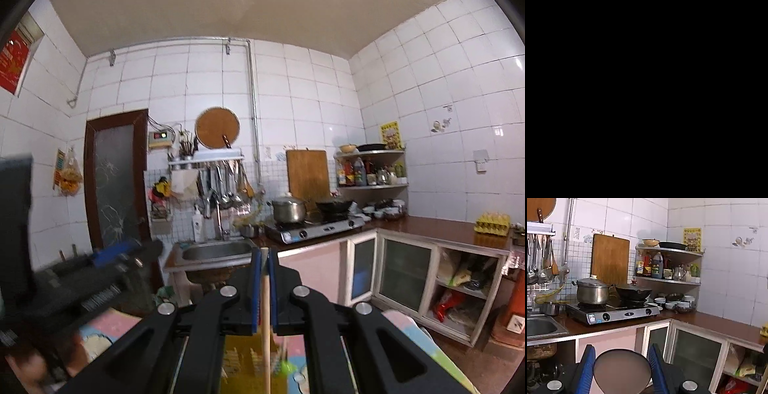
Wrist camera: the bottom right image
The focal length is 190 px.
In camera coordinates, the gas stove located at x=615, y=313 has a depth of 1.33 m.
Of the olive-grey ladle located at x=621, y=375 and the point at x=736, y=259, the one in front from the camera's view is the olive-grey ladle located at x=621, y=375.
The point at x=660, y=276 sits 2.05 m from the camera.
In the depth comparison of the point at x=563, y=324 and the point at x=656, y=232, the closer one is the point at x=563, y=324.
Of the point at x=638, y=303 and the point at x=561, y=346, the lower depth value goes to the point at x=561, y=346.
Measured from the camera, the point at x=538, y=318 is 1.21 m away.
Measured point to point, the olive-grey ladle located at x=621, y=375 and the gas stove located at x=615, y=313 are 1.24 m apart.
